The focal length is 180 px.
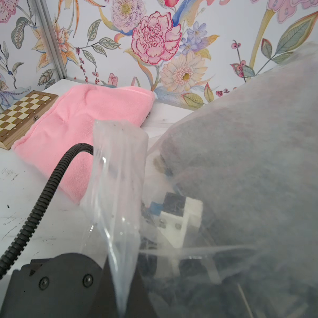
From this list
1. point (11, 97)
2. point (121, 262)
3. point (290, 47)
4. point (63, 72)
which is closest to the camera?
point (121, 262)

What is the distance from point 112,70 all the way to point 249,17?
416mm

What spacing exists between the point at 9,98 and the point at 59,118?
346 mm

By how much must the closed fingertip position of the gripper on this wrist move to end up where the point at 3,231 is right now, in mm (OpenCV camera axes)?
(-273, 82, 191)

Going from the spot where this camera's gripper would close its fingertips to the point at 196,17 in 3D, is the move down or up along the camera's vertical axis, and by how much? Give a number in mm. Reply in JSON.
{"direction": "up", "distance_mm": 380}

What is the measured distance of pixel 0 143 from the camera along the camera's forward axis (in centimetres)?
39.6

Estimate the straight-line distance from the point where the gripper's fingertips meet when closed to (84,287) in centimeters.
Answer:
2.9

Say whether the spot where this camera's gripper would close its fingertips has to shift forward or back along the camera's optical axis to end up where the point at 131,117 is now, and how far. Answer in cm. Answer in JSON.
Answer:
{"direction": "forward", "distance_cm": 36.3}

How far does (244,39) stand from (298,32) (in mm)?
94

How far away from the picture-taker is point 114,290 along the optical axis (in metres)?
0.064

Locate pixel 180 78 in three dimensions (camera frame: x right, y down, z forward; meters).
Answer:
(0.060, -0.232, 0.572)

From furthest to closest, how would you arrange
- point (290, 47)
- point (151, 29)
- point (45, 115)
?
point (151, 29)
point (290, 47)
point (45, 115)

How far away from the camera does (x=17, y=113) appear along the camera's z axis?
0.473 meters

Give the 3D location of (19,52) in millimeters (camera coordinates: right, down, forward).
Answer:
(-514, -371, 550)

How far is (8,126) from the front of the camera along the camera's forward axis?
0.430 meters

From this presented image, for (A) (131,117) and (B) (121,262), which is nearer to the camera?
(B) (121,262)

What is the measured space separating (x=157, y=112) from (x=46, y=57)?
1.789 ft

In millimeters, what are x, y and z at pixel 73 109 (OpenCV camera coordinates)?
(-233, -127, 441)

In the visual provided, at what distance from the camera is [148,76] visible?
0.599 metres

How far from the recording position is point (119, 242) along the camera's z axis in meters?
0.086

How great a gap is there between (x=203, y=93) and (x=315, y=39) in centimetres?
23.3

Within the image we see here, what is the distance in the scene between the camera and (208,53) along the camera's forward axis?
509 millimetres

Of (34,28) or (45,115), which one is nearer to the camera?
(45,115)

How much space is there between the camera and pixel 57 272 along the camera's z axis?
0.097m

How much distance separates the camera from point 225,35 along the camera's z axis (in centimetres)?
47.6

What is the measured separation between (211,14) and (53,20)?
56.0cm
